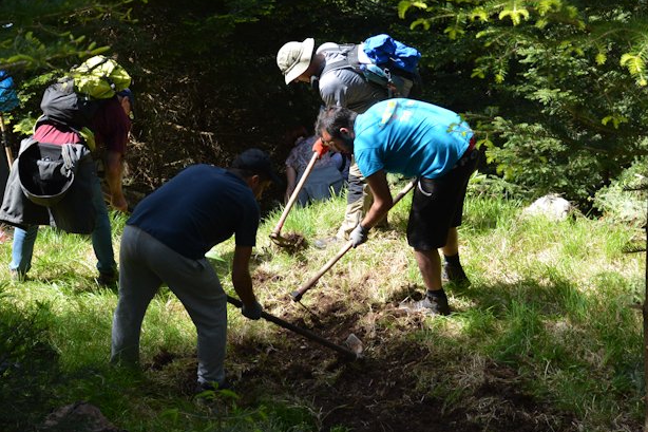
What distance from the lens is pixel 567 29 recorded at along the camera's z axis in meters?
4.02

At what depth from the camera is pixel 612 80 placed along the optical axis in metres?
4.88

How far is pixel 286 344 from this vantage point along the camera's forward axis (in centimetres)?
727

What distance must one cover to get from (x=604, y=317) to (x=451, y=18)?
11.5ft

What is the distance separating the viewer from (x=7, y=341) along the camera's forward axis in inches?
236

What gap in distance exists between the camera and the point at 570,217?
952 cm

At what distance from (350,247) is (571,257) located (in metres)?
1.85

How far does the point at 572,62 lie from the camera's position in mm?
4895

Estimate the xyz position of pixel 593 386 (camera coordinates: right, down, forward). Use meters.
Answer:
(1.73, 1.09, 6.38)

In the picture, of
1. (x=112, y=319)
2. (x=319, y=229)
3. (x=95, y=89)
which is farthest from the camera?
(x=319, y=229)

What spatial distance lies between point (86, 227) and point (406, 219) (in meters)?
3.00

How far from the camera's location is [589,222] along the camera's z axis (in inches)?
359

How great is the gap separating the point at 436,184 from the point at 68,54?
370cm

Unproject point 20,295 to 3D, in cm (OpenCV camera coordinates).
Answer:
(-221, 57, 752)

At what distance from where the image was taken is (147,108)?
12414 mm

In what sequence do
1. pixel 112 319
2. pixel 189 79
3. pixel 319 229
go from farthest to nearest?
pixel 189 79 → pixel 319 229 → pixel 112 319

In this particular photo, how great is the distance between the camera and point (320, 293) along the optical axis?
798 centimetres

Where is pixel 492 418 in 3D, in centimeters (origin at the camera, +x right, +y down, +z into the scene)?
(105, 125, 622)

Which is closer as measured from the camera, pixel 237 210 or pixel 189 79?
pixel 237 210

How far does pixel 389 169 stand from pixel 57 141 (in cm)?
241

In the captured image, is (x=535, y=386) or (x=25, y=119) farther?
(x=25, y=119)

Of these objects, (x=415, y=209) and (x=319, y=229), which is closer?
(x=415, y=209)

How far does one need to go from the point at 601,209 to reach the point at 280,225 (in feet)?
13.2
